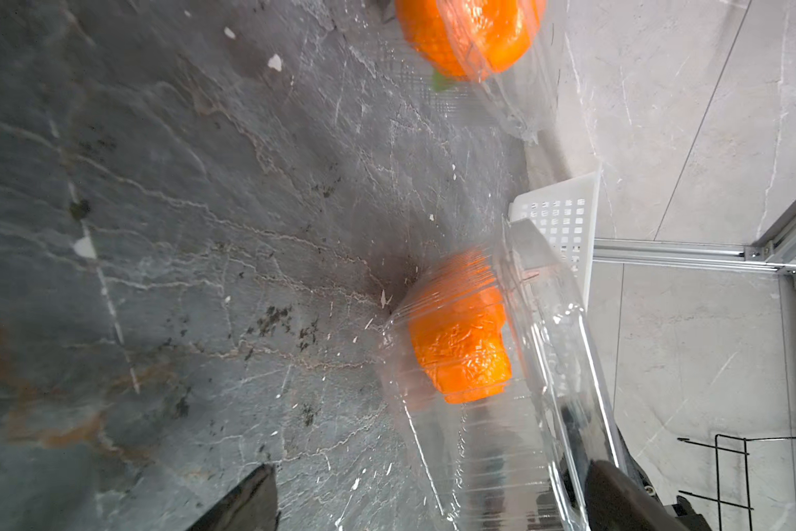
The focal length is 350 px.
Under 24 cm from my fingertips to the white perforated basket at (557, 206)? Answer yes or no.
=> No.
